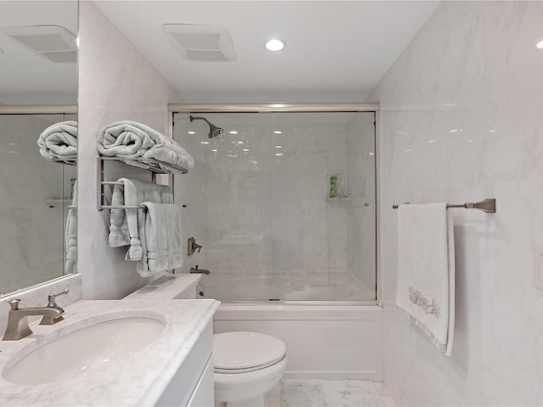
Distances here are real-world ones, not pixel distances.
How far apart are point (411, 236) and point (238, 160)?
1.45 meters

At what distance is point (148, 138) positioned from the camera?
132 cm

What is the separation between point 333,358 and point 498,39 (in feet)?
6.67

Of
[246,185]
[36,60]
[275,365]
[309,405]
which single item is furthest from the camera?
[246,185]

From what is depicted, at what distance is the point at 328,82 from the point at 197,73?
905mm

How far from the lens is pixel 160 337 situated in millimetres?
824

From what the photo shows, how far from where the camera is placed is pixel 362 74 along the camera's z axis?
204cm

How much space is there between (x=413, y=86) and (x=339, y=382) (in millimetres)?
1957

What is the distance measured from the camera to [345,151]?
242 centimetres

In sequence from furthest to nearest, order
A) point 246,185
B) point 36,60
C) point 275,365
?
point 246,185 > point 275,365 > point 36,60

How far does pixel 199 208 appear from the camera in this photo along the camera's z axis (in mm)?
2412

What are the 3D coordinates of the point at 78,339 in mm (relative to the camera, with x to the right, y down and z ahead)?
(-598, 424, 963)

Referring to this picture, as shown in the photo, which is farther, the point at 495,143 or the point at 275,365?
the point at 275,365

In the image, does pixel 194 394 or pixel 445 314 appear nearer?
pixel 194 394

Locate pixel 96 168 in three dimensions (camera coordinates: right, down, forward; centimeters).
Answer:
(-76, -15, 134)

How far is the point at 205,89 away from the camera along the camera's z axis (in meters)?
2.29

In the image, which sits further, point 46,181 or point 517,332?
point 46,181

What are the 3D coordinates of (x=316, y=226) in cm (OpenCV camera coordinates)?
(37, 19, 244)

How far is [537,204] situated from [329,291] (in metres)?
1.70

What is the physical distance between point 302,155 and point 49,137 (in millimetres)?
1687

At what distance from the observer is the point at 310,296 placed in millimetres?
2316

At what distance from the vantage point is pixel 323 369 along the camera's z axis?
213 centimetres

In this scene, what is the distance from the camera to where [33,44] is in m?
1.07
